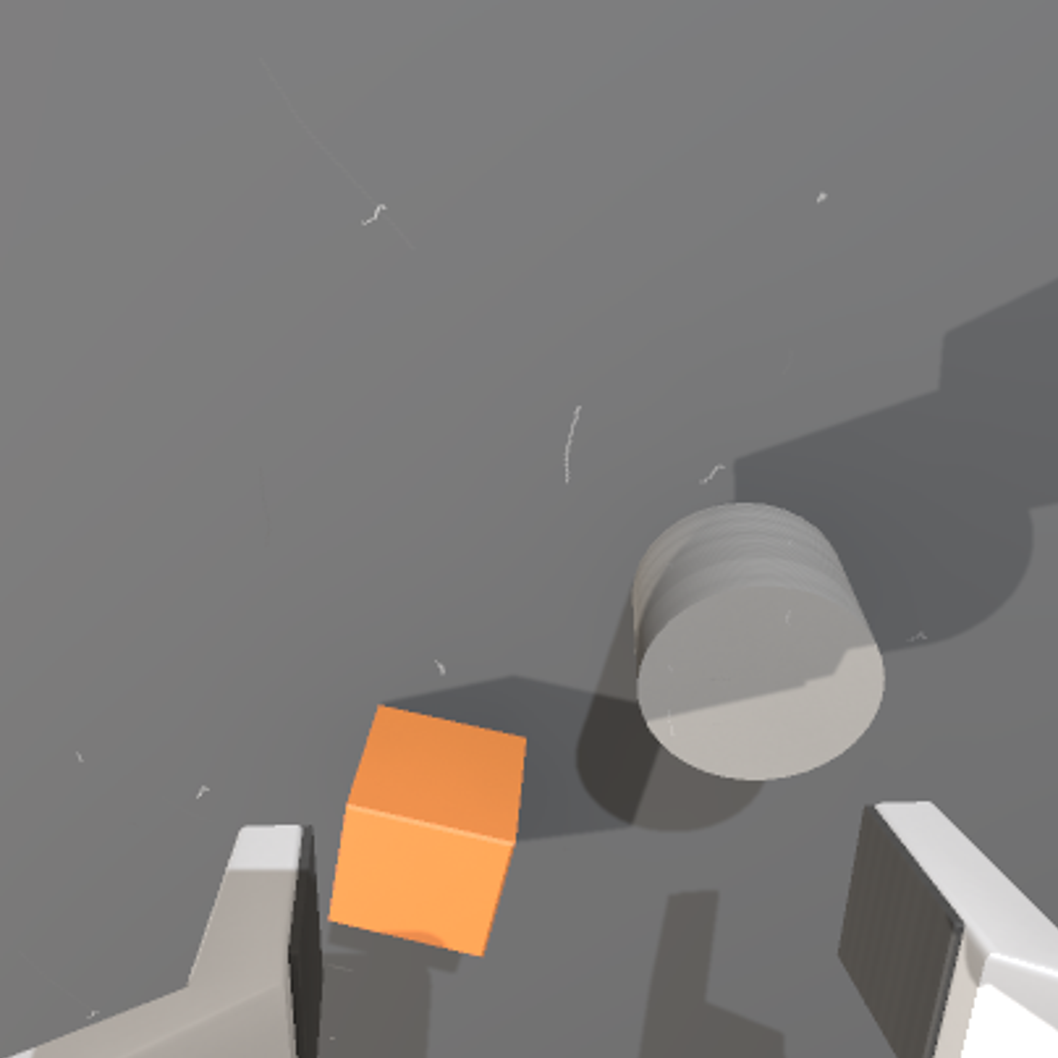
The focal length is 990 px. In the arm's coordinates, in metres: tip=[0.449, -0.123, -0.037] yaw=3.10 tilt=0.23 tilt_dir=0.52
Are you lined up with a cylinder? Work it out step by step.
Cylinder: pixel (752, 645)
Spot straight below the gripper: (590, 638)
Offset right in the picture ≈ 0.021 m
Offset up in the picture ≈ 0.018 m
Picture right, in the arm's axes = (cos(yaw), sin(yaw)) = (cos(3.10), sin(3.10)) = (-0.999, 0.042)
Picture up, in the arm's axes = (-sin(yaw), cos(yaw)) = (-0.042, -0.999)
Move = offset right · picture right + offset up · picture up = 0.021 · (-0.999, 0.042) + 0.018 · (-0.042, -0.999) = (-0.022, -0.017) m
New position = tip + move = (0.449, -0.123) + (-0.022, -0.017) = (0.427, -0.140) m
Length of the move = √((-0.022)² + (-0.017)²) = 0.028 m
Lined up (within 0.02 m)? 0.028 ≥ 0.02, so no
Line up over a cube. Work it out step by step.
Cube: pixel (428, 831)
Spot straight below the gripper: (590, 638)
Offset right in the picture ≈ -0.025 m
Offset up in the picture ≈ -0.022 m
Picture right, in the arm's axes = (cos(yaw), sin(yaw)) = (cos(3.10), sin(3.10)) = (-0.999, 0.042)
Picture up, in the arm's axes = (-sin(yaw), cos(yaw)) = (-0.042, -0.999)
Move = offset right · picture right + offset up · picture up = -0.025 · (-0.999, 0.042) + (-0.022) · (-0.042, -0.999) = (0.026, 0.021) m
New position = tip + move = (0.449, -0.123) + (0.026, 0.021) = (0.475, -0.102) m
Length of the move = √(0.026² + 0.021²) = 0.033 m
Lined up already (within 0.02 m)? 0.033 ≥ 0.02, so no
